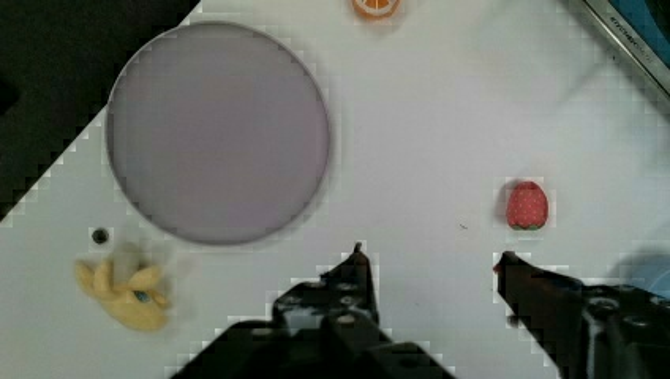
How wide is the lilac plate seen at (217, 131) from the gripper's point of view? (Unit: cm)
It measures about 23.6 centimetres.
Depth estimate for the lilac plate seen at (217, 131), please. (Unit: cm)
The camera is 52.5 centimetres from the lilac plate seen at (217, 131).
Find the depth of the pale yellow banana toy seen at (127, 288). (Unit: cm)
Roughly 52.7 centimetres.
